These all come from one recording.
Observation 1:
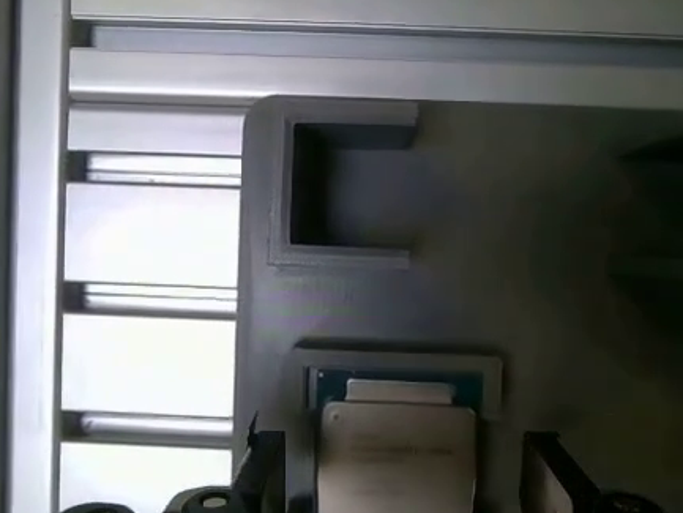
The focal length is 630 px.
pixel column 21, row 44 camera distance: 190 mm
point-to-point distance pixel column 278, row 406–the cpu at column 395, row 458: 36 mm
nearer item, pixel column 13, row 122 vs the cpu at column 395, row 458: the cpu at column 395, row 458
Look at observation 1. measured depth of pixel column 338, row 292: 180 mm
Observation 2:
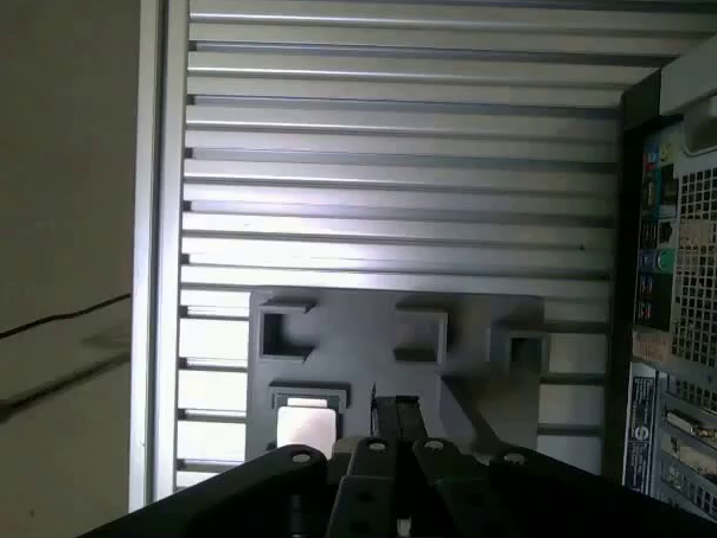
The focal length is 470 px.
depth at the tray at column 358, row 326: 347 mm
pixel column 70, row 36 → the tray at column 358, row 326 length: 1291 mm
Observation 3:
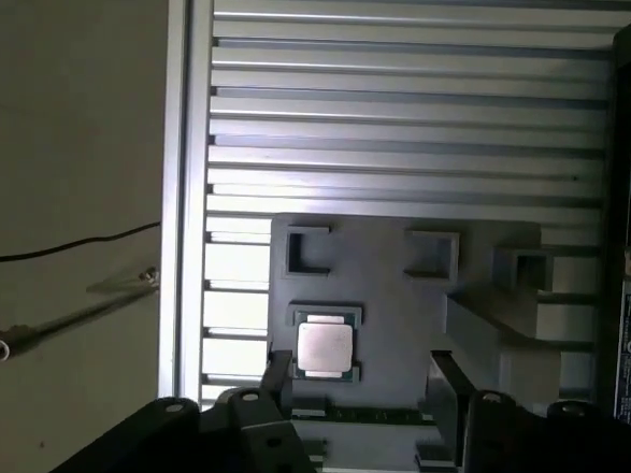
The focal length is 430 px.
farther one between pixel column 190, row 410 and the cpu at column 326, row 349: the cpu at column 326, row 349
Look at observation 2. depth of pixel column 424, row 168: 349 mm
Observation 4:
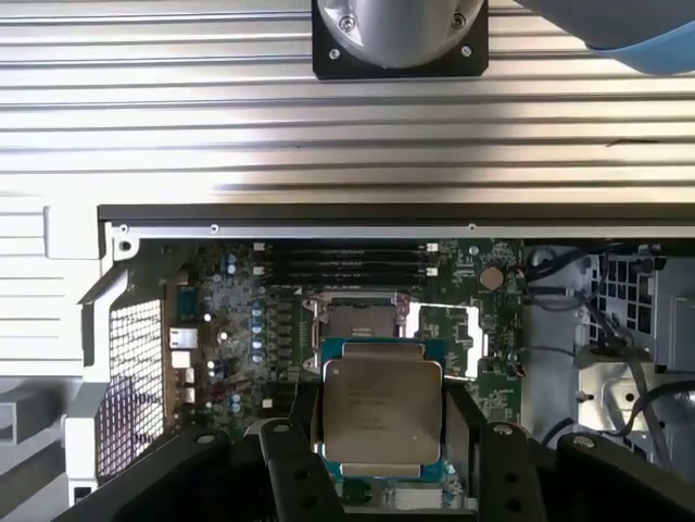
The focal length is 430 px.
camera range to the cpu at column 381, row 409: 154 mm
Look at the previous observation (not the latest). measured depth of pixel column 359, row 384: 345 mm
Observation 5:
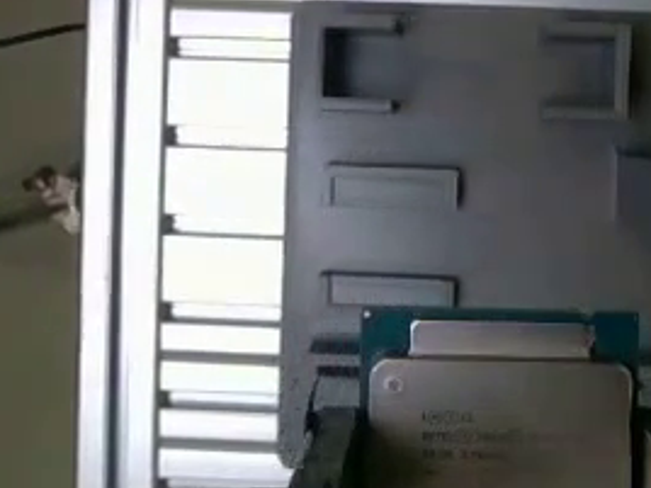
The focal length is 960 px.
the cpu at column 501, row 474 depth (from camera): 158 mm
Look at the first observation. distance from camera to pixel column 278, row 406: 177 mm
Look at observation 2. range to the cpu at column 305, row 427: 334 mm
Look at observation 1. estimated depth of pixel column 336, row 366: 171 mm
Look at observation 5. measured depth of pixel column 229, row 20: 424 mm
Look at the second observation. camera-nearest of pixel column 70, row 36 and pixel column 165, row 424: pixel column 165, row 424
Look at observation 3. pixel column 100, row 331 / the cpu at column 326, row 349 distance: 1114 mm
